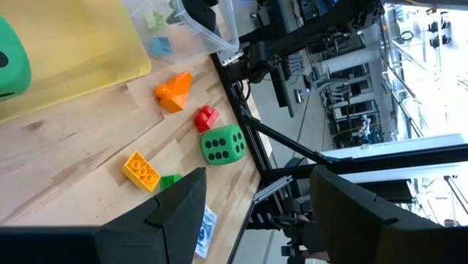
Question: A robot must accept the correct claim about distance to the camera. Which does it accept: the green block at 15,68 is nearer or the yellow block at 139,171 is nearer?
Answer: the green block is nearer

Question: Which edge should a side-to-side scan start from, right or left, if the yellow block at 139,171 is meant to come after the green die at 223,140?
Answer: right

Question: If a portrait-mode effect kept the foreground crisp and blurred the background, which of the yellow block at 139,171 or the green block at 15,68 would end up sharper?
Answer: the green block

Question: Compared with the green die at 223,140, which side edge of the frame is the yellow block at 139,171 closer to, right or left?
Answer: left

